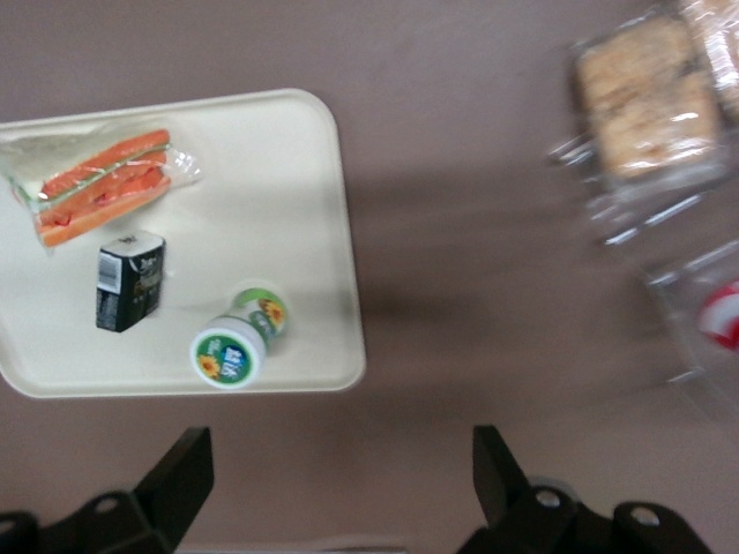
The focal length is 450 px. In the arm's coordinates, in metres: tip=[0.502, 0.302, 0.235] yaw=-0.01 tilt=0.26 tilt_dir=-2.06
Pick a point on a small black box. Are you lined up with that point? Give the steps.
Small black box: at (128, 281)
Spot straight below the gripper: (397, 242)
Offset right in the picture ≈ -0.211 m
Offset up in the picture ≈ -0.017 m
Picture right, in the arm's axes = (cos(yaw), sin(yaw)) = (cos(-0.01), sin(-0.01)) = (1.000, -0.010)
Picture up, in the arm's axes = (-sin(yaw), cos(yaw)) = (0.010, 1.000)
Move = offset right * picture right + offset up * picture up = -0.211 * (1.000, -0.010) + (-0.017) * (0.010, 1.000) = (-0.211, -0.015) m
Target = tip + move = (0.502, 0.302) + (-0.211, -0.015) = (0.291, 0.287) m
Distance to move = sqrt((-0.211)^2 + (-0.015)^2) = 0.212 m
Lined up (within 0.02 m)? 0.212 >= 0.02, so no
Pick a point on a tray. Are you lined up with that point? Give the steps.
Tray: at (312, 208)
Spot straight below the gripper: (397, 242)
Offset right in the picture ≈ -0.070 m
Offset up in the picture ≈ 0.030 m
Picture right, in the arm's axes = (cos(yaw), sin(yaw)) = (cos(-0.01), sin(-0.01)) = (1.000, -0.010)
Picture up, in the arm's axes = (-sin(yaw), cos(yaw)) = (0.010, 1.000)
Move = offset right * picture right + offset up * picture up = -0.070 * (1.000, -0.010) + 0.030 * (0.010, 1.000) = (-0.070, 0.031) m
Target = tip + move = (0.502, 0.302) + (-0.070, 0.031) = (0.432, 0.333) m
Distance to move = sqrt((-0.070)^2 + 0.031^2) = 0.077 m
Lined up (within 0.02 m)? 0.077 >= 0.02, so no
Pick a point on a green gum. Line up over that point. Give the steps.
Green gum: at (239, 342)
Spot straight below the gripper: (397, 242)
Offset right in the picture ≈ -0.110 m
Offset up in the picture ≈ -0.052 m
Picture right, in the arm's axes = (cos(yaw), sin(yaw)) = (cos(-0.01), sin(-0.01)) = (1.000, -0.010)
Picture up, in the arm's axes = (-sin(yaw), cos(yaw)) = (0.010, 1.000)
Move = offset right * picture right + offset up * picture up = -0.110 * (1.000, -0.010) + (-0.052) * (0.010, 1.000) = (-0.111, -0.051) m
Target = tip + move = (0.502, 0.302) + (-0.111, -0.051) = (0.391, 0.251) m
Distance to move = sqrt((-0.111)^2 + (-0.051)^2) = 0.122 m
Lined up before moving (within 0.02 m)? 0.122 >= 0.02, so no
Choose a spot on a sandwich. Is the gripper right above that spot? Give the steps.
Sandwich: at (103, 186)
Spot straight below the gripper: (397, 242)
Offset right in the picture ≈ -0.206 m
Offset up in the picture ≈ 0.060 m
Picture right, in the arm's axes = (cos(yaw), sin(yaw)) = (cos(-0.01), sin(-0.01)) = (1.000, -0.010)
Picture up, in the arm's axes = (-sin(yaw), cos(yaw)) = (0.010, 1.000)
Move = offset right * picture right + offset up * picture up = -0.206 * (1.000, -0.010) + 0.060 * (0.010, 1.000) = (-0.205, 0.062) m
Target = tip + move = (0.502, 0.302) + (-0.205, 0.062) = (0.297, 0.364) m
Distance to move = sqrt((-0.205)^2 + 0.062^2) = 0.214 m
Lined up (within 0.02 m)? 0.214 >= 0.02, so no
